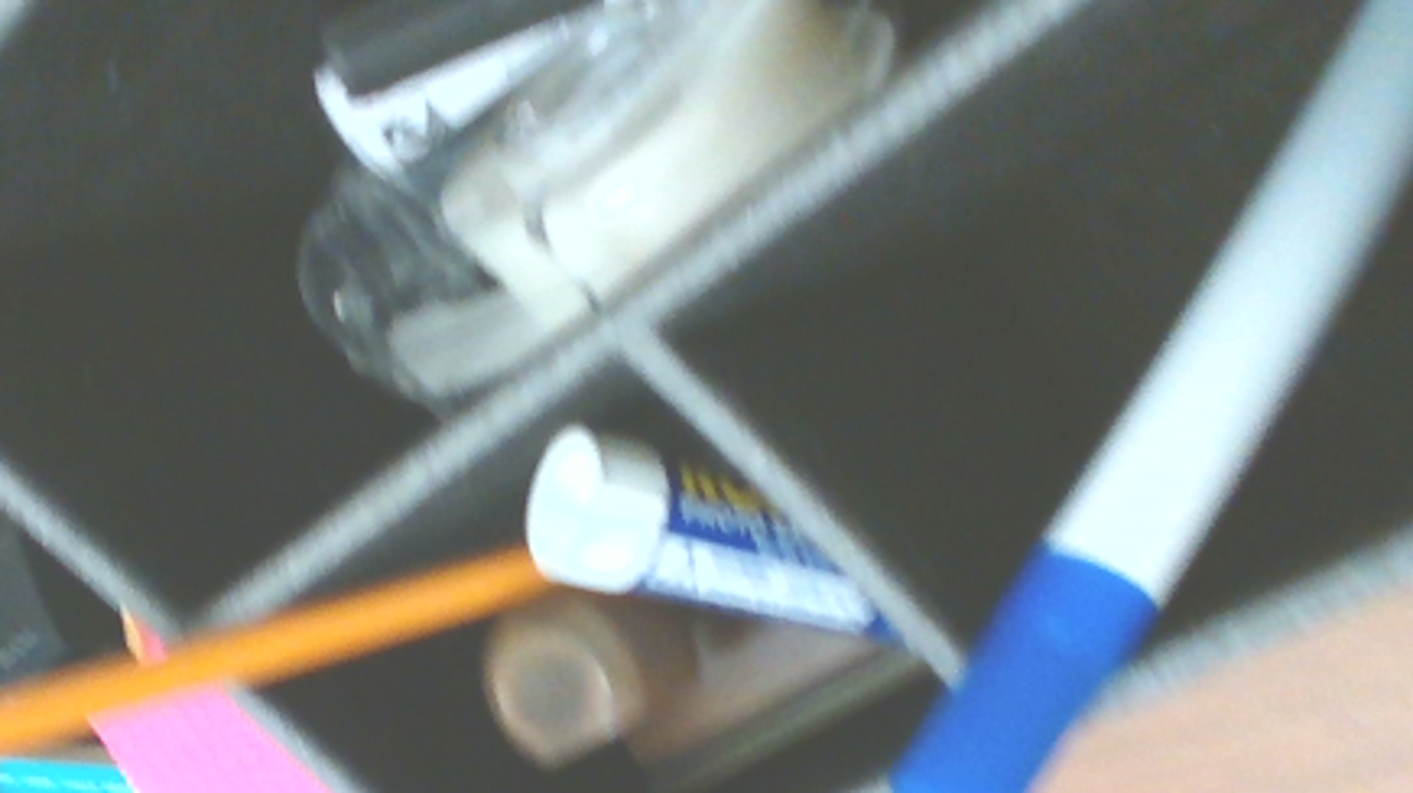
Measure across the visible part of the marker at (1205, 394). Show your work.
True size ≈ 1.3 cm
Edges: (1154, 364), (1265, 431)
Size in the image = sqrt((1265 - 1154)^2 + (431 - 364)^2) = 130 px
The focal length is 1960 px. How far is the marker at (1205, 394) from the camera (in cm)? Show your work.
Depth = focal length * true size / size in the image = 1960 * 1.3 / 130 = 19.6 cm
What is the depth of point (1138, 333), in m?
0.27
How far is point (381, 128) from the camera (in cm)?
25.5
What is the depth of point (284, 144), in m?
0.28
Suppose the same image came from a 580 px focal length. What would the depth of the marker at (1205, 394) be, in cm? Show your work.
Depth = focal length * true size / size in the image = 580 * 1.3 / 130 = 5.8 cm
